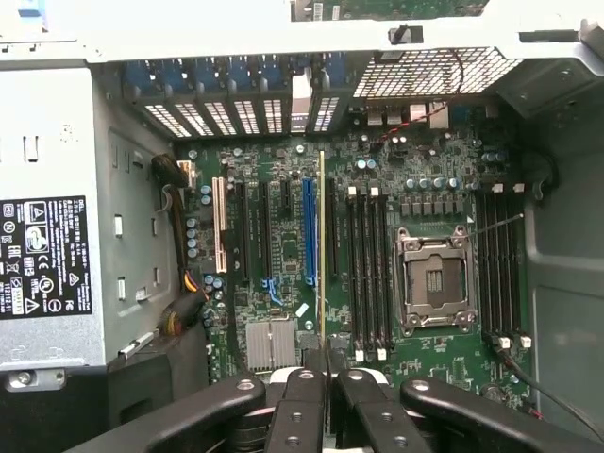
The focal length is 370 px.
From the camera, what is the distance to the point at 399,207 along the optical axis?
351 mm

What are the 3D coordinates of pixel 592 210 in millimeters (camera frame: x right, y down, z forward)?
(224, -16, 283)

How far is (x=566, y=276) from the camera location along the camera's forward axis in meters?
0.31

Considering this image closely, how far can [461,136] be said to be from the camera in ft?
1.16

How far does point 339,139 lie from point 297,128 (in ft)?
0.15

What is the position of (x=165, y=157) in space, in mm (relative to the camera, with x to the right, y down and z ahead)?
(-102, -56, 280)

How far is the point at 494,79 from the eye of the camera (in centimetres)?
29.1

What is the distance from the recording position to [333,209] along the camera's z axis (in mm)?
342

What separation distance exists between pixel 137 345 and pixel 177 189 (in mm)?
151

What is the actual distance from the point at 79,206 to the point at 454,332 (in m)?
0.33

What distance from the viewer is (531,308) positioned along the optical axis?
0.35m

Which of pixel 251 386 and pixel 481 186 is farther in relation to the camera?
pixel 481 186

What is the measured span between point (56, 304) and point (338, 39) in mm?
209

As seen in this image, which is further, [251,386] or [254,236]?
[254,236]

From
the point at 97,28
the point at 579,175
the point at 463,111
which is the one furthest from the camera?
the point at 463,111

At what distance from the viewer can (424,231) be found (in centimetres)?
35.2

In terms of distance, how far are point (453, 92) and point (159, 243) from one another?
0.900 feet

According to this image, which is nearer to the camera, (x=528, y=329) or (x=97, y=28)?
(x=97, y=28)

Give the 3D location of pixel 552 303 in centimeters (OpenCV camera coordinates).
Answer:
(22.3, 6.4, 32.5)

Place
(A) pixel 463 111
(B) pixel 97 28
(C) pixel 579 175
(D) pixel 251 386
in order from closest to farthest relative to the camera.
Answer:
(D) pixel 251 386 < (B) pixel 97 28 < (C) pixel 579 175 < (A) pixel 463 111

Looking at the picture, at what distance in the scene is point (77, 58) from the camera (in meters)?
0.20

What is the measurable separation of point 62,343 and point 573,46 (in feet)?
1.11

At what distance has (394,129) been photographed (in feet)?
1.04
